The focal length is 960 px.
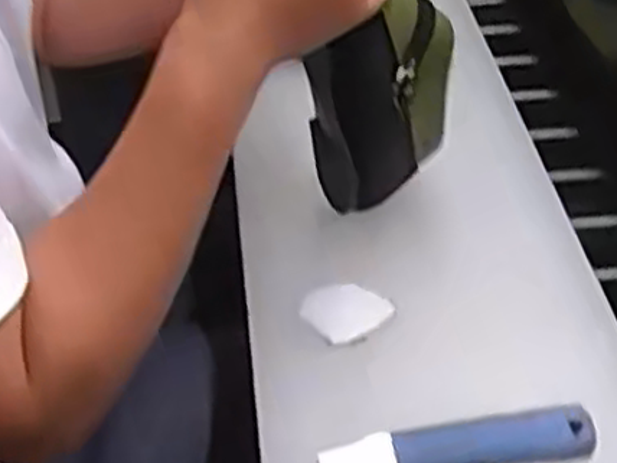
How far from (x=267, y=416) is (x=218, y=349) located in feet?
0.660

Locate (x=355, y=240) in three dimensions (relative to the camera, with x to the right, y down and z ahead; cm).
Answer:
(3.3, 0.6, 69.6)

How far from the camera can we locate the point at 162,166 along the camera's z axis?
1.736 ft

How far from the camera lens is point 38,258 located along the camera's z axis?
519 millimetres

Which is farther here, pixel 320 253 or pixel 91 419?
pixel 320 253

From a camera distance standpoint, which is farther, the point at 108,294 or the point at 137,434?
the point at 137,434

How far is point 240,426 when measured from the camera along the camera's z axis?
30.23 inches

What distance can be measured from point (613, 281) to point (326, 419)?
309mm

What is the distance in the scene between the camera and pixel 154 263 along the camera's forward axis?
53.2 cm

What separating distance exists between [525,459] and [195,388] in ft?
1.002

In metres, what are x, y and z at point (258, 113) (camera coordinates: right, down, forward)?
(-0.046, -0.110, 0.893)

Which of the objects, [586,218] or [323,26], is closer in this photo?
[323,26]

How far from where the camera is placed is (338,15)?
20.36 inches

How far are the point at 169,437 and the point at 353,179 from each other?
0.263 metres

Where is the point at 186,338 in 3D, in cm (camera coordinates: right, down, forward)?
(-10.0, 8.8, 78.4)

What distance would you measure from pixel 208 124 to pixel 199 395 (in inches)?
12.53

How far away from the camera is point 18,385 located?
0.464 meters

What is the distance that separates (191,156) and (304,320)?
0.565ft

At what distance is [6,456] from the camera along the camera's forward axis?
0.513m

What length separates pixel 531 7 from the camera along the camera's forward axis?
1.072 m

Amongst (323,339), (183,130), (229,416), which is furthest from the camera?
(229,416)

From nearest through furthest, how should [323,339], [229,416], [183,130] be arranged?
[183,130] < [323,339] < [229,416]

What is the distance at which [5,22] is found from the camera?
0.627 meters
